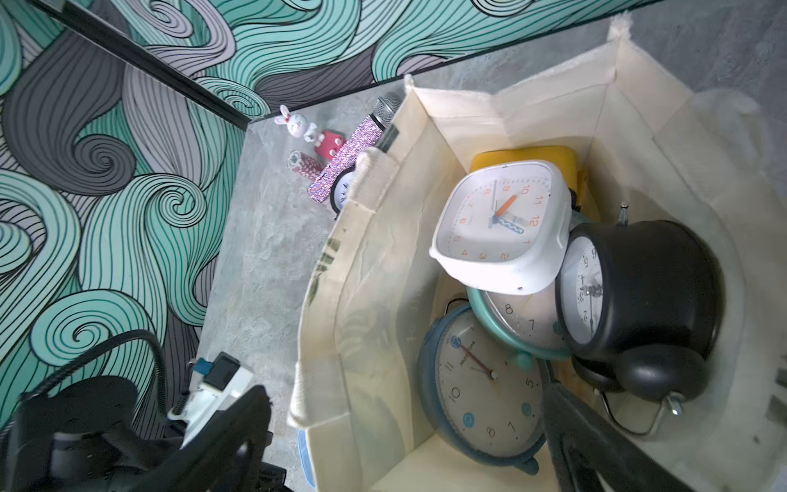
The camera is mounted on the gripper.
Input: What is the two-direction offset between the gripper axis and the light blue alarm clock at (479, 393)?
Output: Go 6.6 cm right and 12.5 cm down.
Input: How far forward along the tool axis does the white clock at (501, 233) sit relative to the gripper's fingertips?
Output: The white clock at (501, 233): 12.4 cm.
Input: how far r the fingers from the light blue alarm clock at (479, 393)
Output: It measures 17.0 cm.
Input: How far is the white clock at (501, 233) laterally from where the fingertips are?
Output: Should be 7.3 cm right.
